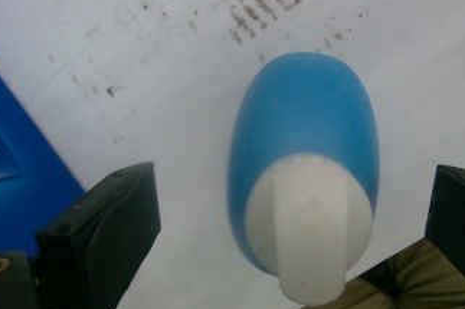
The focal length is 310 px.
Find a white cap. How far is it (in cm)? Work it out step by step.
Location: (308, 209)
Opposite edges: (278, 276), (339, 163)
Span in pixels = sqrt((339 - 278)^2 + (276 - 163)^2) = 128 px
Real span: about 3.1 cm
Distance from the camera = focal length * real span / span in pixels = 310 * 3.1 / 128 = 7.5 cm
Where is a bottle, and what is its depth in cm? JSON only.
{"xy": [304, 157], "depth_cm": 7.9}
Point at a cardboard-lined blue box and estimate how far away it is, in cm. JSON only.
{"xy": [17, 187], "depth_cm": 22.3}
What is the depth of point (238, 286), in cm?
28.9
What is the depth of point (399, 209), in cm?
27.0
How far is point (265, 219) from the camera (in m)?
0.07
